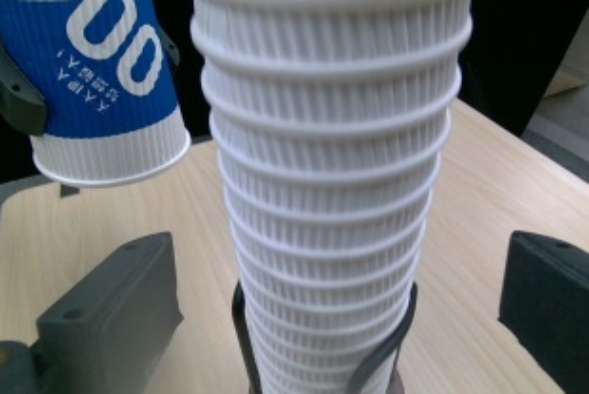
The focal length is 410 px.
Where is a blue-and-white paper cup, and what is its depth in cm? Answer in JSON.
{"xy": [88, 52], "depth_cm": 15.9}
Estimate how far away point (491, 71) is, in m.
1.21
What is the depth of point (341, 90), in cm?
9.6
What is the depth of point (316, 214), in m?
0.12
